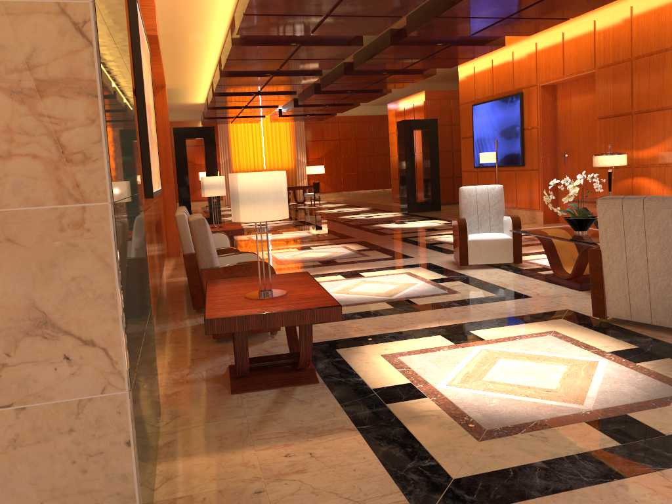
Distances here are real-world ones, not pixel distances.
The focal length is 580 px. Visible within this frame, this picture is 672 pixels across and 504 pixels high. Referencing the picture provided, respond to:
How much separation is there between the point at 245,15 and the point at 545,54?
6010mm

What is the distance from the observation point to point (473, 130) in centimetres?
1339

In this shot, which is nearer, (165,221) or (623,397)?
(623,397)

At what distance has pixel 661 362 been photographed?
3488mm

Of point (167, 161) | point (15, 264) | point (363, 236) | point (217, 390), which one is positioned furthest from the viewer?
point (363, 236)

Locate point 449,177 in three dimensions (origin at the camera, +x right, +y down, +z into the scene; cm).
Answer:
(351, -159, 1803)

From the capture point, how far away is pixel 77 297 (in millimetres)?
1777

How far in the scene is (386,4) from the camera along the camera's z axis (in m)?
7.29

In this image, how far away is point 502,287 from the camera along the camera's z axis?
5.80m

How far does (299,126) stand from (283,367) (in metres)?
23.2

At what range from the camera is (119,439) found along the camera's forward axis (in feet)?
6.05

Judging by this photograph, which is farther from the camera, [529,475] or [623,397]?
[623,397]

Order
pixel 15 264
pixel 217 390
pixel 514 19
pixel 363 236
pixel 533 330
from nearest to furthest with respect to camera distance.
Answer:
pixel 15 264, pixel 217 390, pixel 533 330, pixel 514 19, pixel 363 236

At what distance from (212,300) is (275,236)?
8.34 metres

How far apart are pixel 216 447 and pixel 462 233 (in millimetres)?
4756

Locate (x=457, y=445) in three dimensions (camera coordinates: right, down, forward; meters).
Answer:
(0.54, 0.97, 2.60)

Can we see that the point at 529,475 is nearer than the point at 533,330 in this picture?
Yes

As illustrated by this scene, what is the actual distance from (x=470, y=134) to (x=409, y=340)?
10.2 m

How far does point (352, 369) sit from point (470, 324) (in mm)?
1291

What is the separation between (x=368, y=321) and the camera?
4.81m

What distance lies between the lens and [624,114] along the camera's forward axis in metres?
8.95

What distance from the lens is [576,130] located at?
1059 cm

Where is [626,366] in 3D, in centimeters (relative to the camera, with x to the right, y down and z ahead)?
(173, 82, 346)
